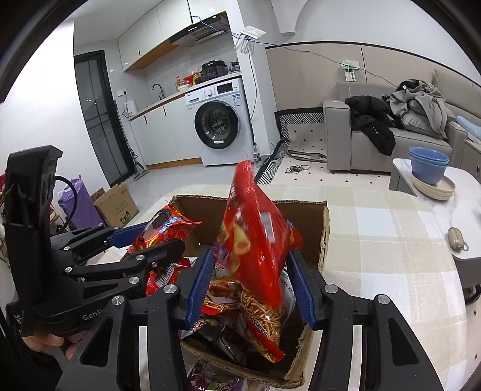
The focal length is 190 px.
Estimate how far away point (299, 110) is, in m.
1.775
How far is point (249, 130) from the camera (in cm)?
156.2
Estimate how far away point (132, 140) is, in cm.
219.4
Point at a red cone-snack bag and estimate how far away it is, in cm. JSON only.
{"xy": [256, 235], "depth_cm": 9.3}
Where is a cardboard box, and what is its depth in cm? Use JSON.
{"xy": [117, 208], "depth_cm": 124.5}
